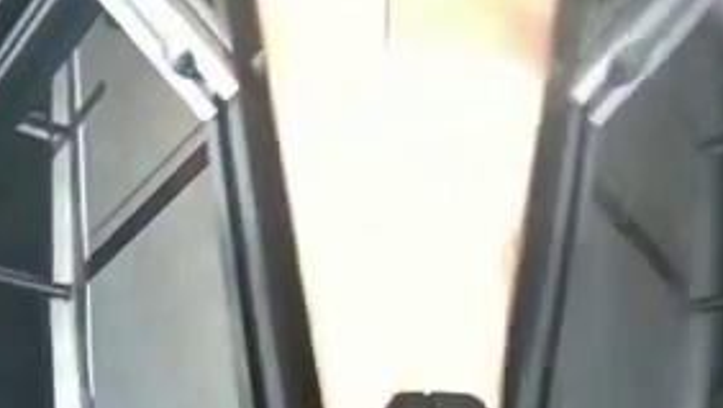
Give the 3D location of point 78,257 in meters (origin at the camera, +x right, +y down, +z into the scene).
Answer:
(-0.693, 0.136, 2.037)

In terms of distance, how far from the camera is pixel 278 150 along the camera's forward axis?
0.255 metres

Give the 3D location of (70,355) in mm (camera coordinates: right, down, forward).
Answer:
(-682, 357, 1923)

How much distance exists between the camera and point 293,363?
216 millimetres

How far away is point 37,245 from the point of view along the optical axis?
2.021 metres

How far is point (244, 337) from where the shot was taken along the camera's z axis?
0.235 metres

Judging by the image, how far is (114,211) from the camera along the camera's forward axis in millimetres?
1997

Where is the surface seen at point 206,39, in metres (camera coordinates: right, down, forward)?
(-0.050, -0.052, 0.276)

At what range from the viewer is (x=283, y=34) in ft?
0.897

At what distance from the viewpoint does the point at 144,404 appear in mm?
1693

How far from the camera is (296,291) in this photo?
22.6 cm

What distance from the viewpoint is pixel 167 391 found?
1.642m
